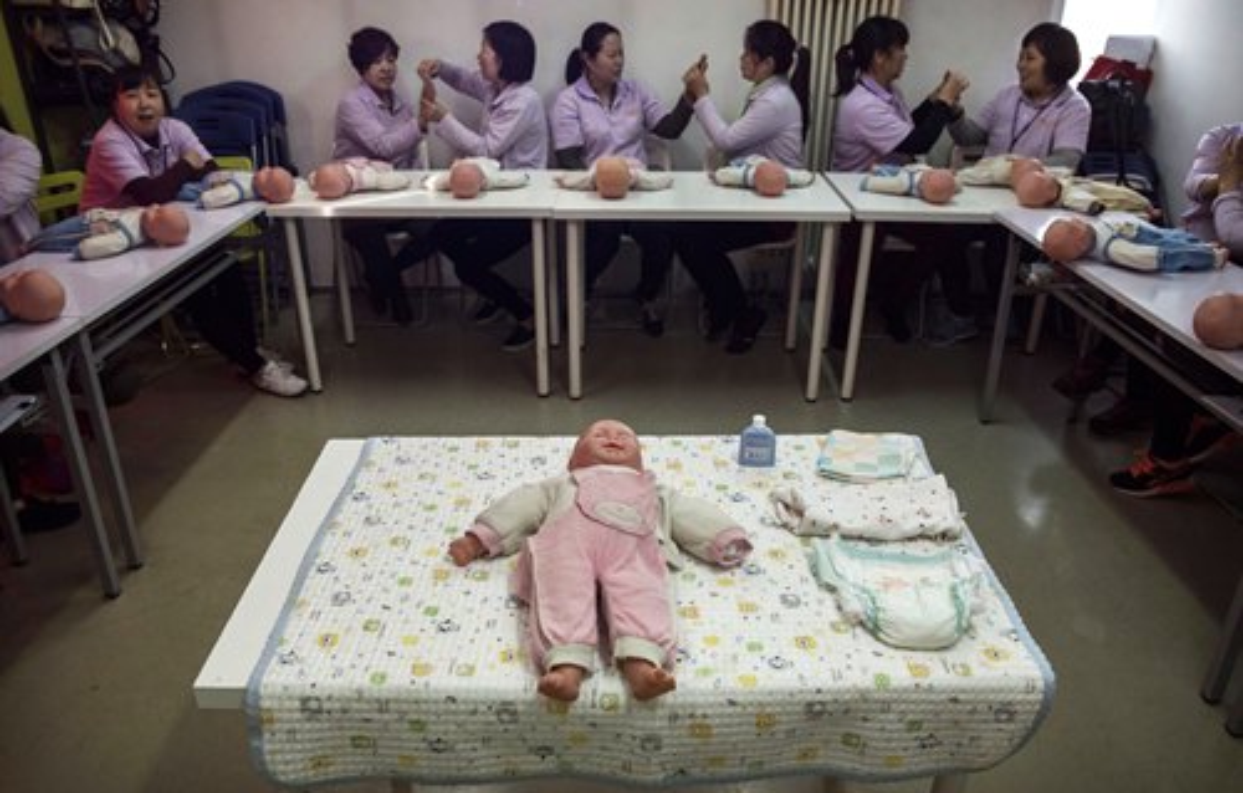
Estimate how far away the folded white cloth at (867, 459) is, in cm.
210.2
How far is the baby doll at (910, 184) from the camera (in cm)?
367.0
